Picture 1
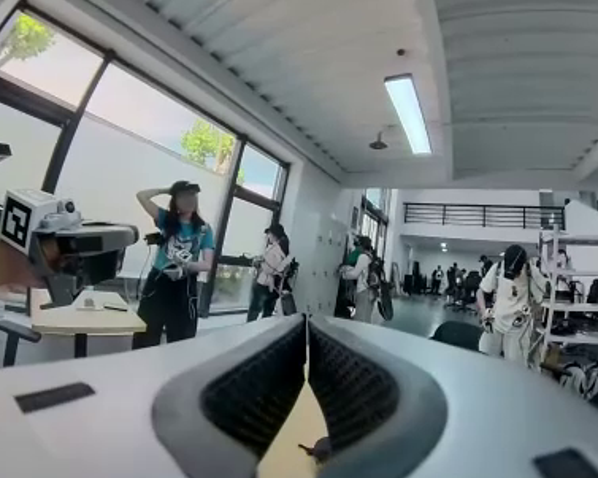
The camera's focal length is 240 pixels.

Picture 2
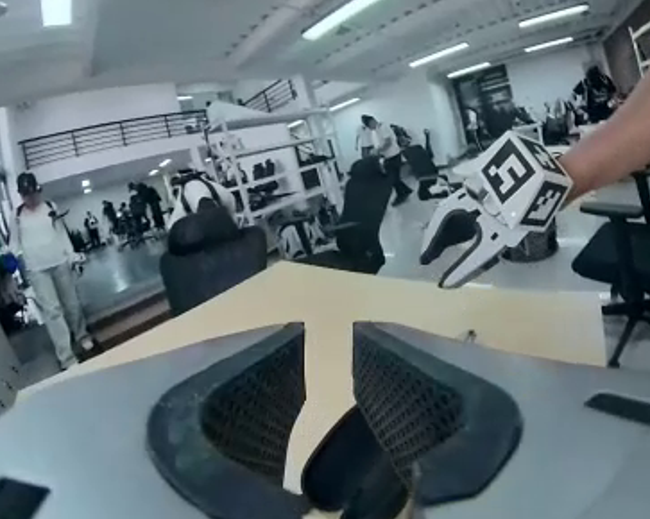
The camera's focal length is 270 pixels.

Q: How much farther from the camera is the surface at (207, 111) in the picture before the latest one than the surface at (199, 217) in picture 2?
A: 3.6 ft.
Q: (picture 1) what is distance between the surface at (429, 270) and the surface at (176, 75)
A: 18.6 ft.
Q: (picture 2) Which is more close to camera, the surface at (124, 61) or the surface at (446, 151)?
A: The surface at (124, 61).
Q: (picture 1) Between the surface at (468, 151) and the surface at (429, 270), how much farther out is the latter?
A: 8.4 ft.
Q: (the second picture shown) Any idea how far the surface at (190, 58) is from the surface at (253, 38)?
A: 3.0 ft.
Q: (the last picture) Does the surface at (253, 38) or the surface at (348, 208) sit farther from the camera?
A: The surface at (253, 38).
